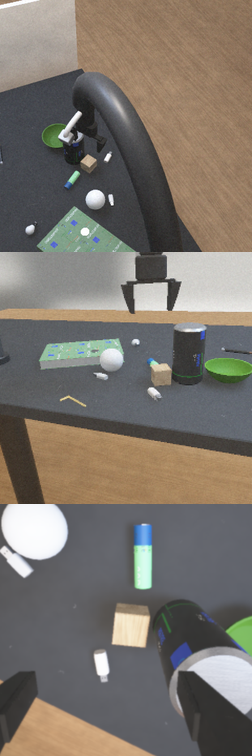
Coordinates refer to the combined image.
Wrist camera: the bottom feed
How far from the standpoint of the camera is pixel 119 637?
23.5 cm

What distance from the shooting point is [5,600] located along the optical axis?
25.7 cm

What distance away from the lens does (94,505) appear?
0.699ft

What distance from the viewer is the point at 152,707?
1.047 feet

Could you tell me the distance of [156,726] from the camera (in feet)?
1.09

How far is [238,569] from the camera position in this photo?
0.782 ft

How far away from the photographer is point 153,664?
0.29 m

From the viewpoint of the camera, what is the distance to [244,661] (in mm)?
145

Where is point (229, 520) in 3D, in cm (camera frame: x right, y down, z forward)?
(11.0, -11.7, 21.7)
